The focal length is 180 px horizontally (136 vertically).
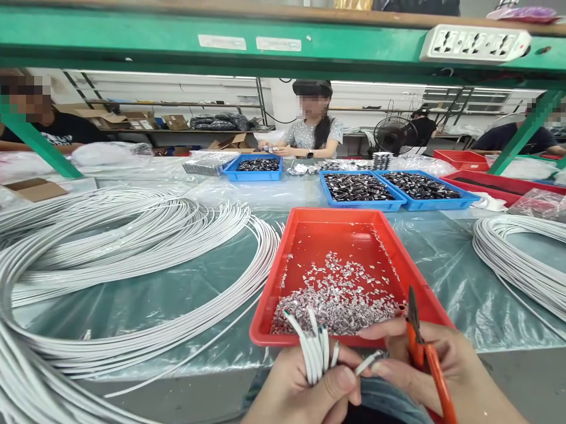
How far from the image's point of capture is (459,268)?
0.322m

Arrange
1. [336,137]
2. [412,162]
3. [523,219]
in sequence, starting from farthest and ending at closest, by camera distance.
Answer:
[336,137]
[412,162]
[523,219]

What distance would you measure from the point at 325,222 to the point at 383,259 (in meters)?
0.206

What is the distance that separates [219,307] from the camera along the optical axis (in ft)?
1.038

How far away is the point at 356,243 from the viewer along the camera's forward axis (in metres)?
0.423

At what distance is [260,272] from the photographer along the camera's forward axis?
375mm

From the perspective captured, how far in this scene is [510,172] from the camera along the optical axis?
2.365ft

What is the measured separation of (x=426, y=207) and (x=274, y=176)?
628 mm

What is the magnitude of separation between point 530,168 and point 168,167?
1.770 metres

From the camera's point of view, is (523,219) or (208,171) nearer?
(523,219)

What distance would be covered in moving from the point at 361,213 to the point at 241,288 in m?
0.359

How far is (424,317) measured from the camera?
0.226 meters

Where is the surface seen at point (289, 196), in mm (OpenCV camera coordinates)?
(30, -76, 694)

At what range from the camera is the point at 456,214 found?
1.680ft

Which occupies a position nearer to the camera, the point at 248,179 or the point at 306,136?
the point at 248,179

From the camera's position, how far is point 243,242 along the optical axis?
0.475 m

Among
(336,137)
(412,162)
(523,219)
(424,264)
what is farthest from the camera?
(336,137)

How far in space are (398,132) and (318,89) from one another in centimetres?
87.1

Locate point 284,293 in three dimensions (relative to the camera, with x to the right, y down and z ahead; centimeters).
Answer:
(0.5, 18.6, 32.5)

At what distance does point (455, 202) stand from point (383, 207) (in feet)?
0.857

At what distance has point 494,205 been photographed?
1.648 feet

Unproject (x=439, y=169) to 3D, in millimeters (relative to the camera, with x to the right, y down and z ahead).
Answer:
(684, -249, 687)
